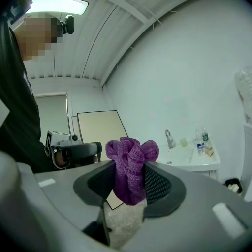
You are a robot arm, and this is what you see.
**What's the z-distance of the surface at (x=76, y=81) from the camera, in inches?**
65.6 in

**How far from the camera would you say the cloth at (x=132, y=167) is, in inches?**
3.5 in

**Quick one: depth of the surface at (x=133, y=184), in inches?**
3.4 in

**Estimate the real-world distance between the surface at (x=81, y=116) and the cloth at (x=132, y=167). Answer in inches.**
61.2 in

